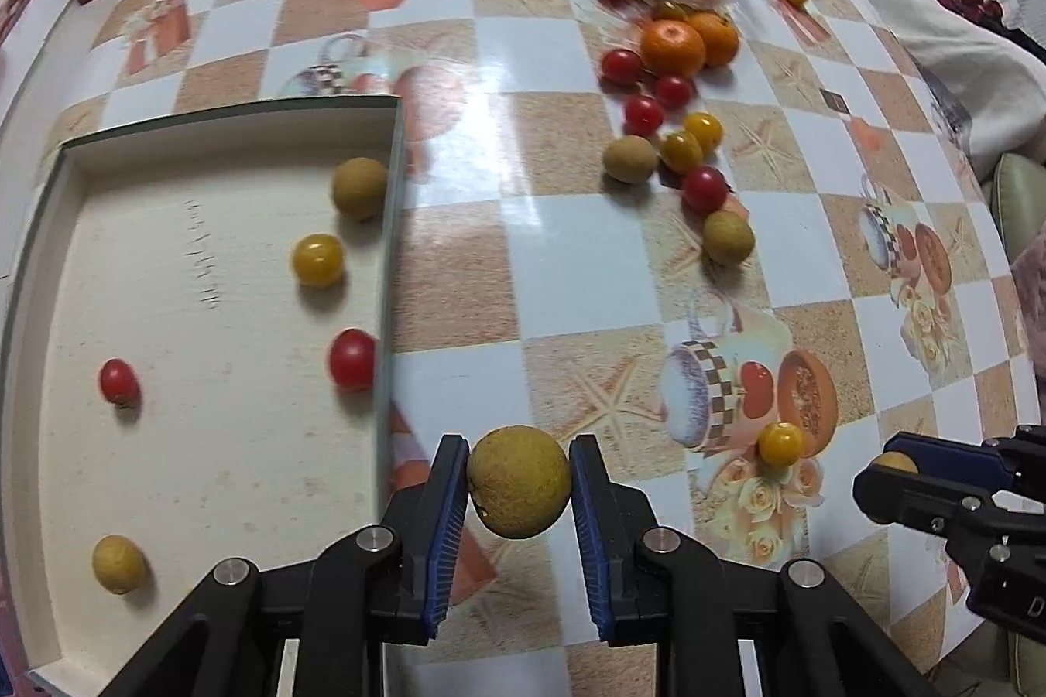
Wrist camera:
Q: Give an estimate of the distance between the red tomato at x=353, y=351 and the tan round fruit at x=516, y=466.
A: ~90 mm
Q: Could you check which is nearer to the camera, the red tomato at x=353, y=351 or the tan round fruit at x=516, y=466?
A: the tan round fruit
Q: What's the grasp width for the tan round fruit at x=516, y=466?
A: ~24 mm
